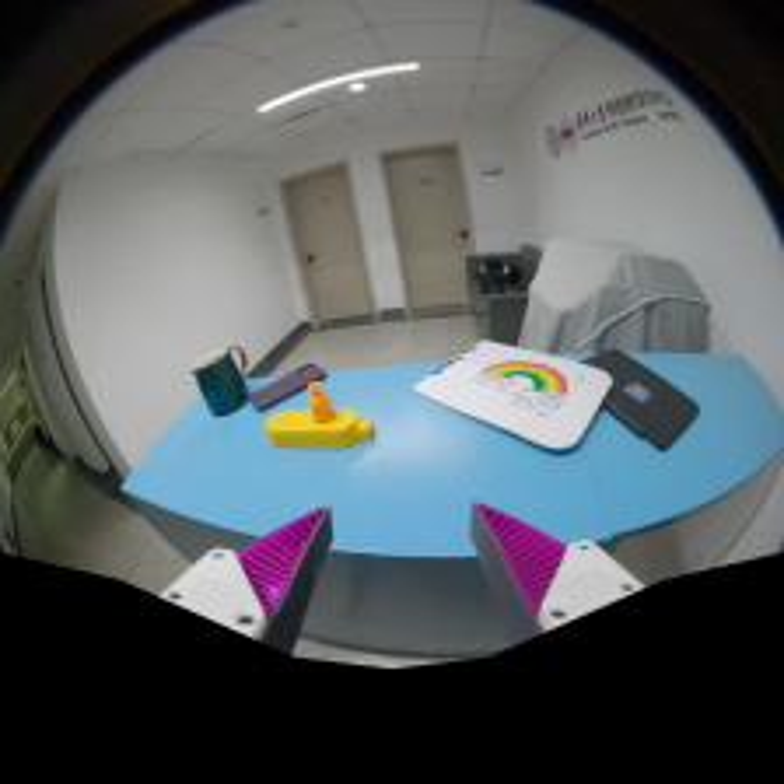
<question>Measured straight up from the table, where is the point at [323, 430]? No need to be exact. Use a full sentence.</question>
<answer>Relative to the table, the height of the point at [323, 430] is 3 cm.</answer>
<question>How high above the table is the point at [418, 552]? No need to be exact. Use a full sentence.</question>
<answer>The point at [418, 552] is 0 cm above the table.</answer>
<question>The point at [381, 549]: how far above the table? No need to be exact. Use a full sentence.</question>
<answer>The point at [381, 549] is 0 cm above the table.</answer>
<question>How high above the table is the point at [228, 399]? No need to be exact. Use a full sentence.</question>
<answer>The point at [228, 399] is 3 cm above the table.</answer>
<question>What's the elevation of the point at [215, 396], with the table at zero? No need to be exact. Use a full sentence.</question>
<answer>Measured up from the table, the point at [215, 396] is at 5 cm.</answer>
